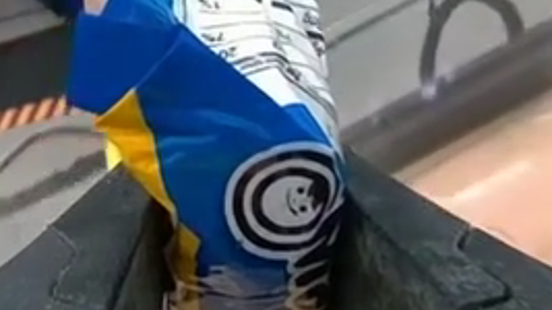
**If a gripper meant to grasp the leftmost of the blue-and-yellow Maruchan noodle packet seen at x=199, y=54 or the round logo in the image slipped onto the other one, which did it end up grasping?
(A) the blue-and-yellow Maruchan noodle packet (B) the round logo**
(B)

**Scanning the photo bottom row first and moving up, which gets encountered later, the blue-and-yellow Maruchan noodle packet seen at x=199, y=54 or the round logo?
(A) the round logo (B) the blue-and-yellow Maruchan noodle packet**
(B)

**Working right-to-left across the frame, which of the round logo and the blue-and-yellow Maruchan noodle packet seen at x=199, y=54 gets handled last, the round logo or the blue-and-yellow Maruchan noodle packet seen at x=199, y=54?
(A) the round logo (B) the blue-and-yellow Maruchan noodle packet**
(B)

